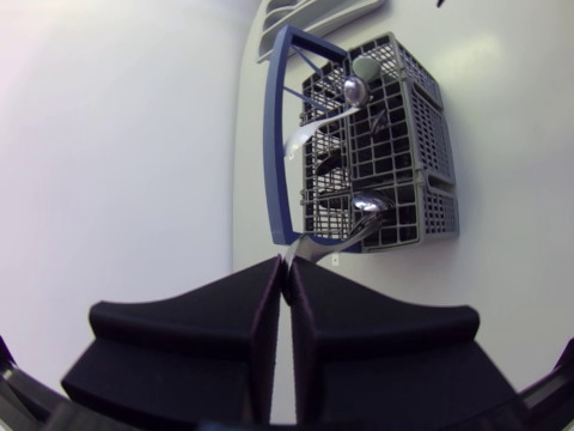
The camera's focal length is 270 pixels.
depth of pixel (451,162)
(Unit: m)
Close to 0.273 m.

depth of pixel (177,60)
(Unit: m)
Close to 0.686 m.

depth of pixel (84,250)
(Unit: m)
Close to 0.503 m.

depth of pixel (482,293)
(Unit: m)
Close to 0.239 m.

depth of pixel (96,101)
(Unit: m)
Close to 0.533 m.

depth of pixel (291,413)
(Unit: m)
Close to 0.484 m.

